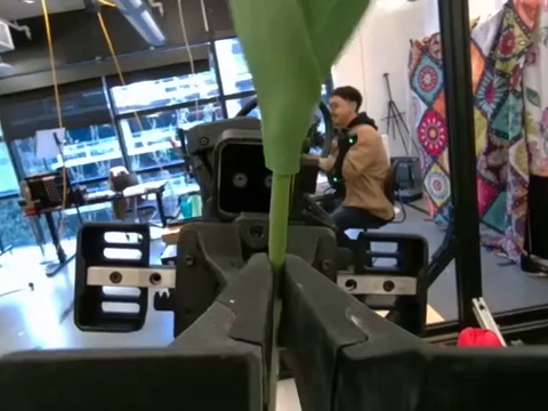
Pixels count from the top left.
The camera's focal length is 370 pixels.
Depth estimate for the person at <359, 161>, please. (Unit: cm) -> The camera is 227.1 cm from the person at <359, 161>.
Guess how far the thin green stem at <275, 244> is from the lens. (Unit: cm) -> It's roughly 10.2 cm from the lens.
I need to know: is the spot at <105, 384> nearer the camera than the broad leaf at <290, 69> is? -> yes
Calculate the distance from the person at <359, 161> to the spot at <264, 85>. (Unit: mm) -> They're about 2251 mm apart.
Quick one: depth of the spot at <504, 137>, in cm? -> Looks like 262.7 cm.
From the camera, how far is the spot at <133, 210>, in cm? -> That's 398.2 cm.
